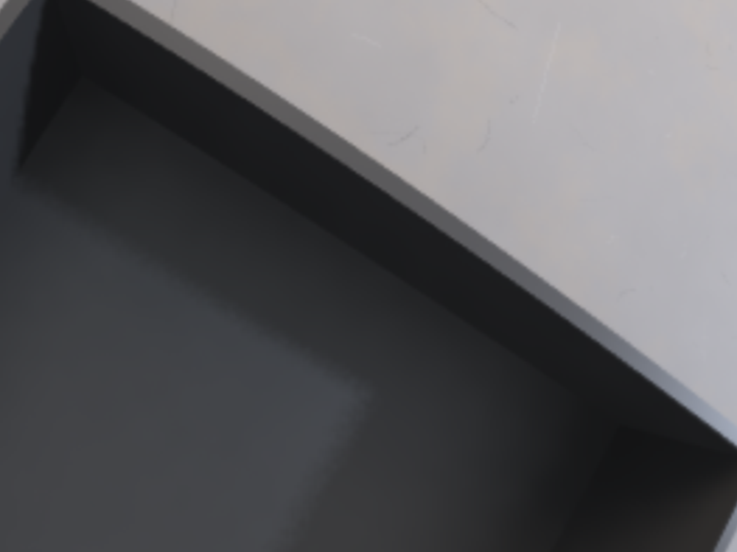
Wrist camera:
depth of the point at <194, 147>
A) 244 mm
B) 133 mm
A
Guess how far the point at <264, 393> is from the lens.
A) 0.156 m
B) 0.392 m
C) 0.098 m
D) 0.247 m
D
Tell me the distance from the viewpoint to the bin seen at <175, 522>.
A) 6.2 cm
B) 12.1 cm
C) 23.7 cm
C
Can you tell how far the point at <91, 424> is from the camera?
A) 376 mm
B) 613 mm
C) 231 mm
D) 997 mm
C
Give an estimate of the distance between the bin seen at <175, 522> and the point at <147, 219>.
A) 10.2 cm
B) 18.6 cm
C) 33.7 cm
A
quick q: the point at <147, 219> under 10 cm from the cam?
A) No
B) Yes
A
